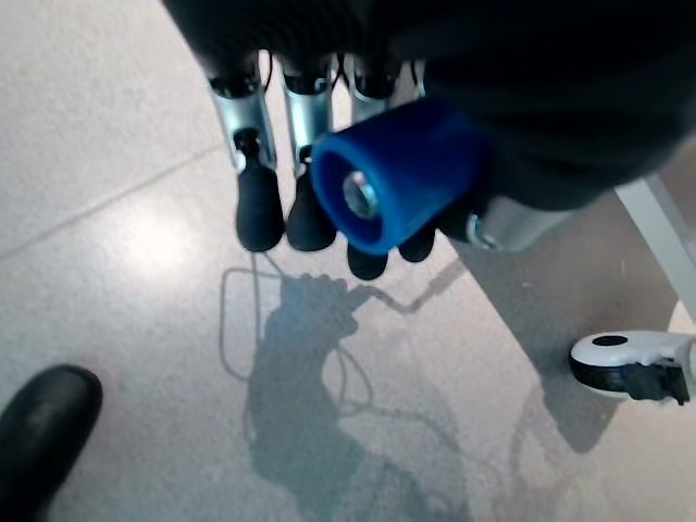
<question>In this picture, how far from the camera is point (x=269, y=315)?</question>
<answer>38.7cm</answer>
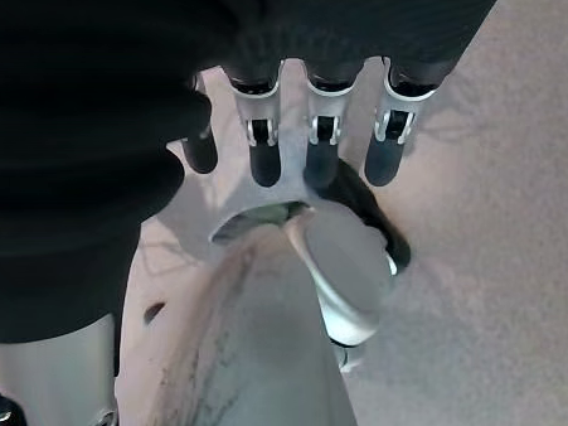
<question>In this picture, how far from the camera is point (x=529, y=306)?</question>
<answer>53.1cm</answer>
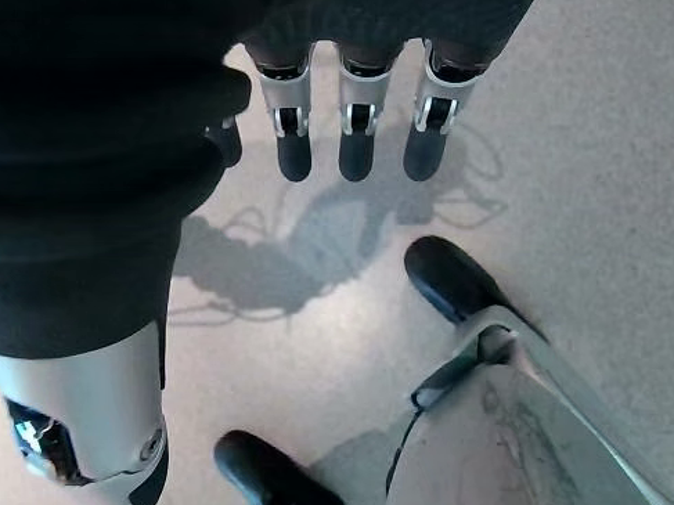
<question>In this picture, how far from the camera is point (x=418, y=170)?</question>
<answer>22.7cm</answer>
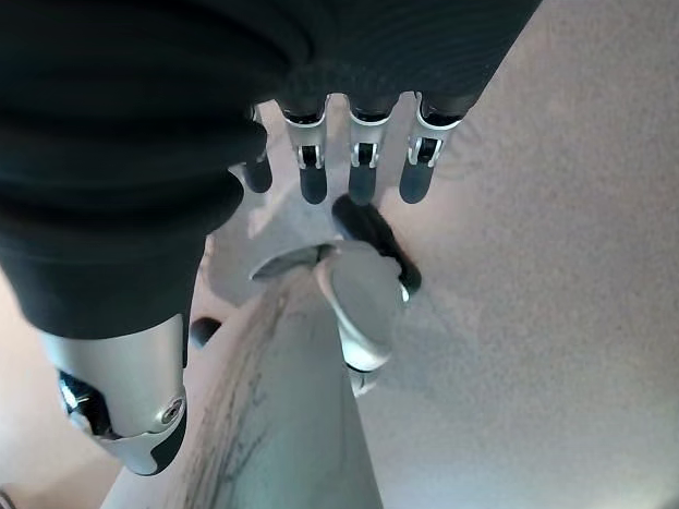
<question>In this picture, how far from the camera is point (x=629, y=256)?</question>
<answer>52.8cm</answer>
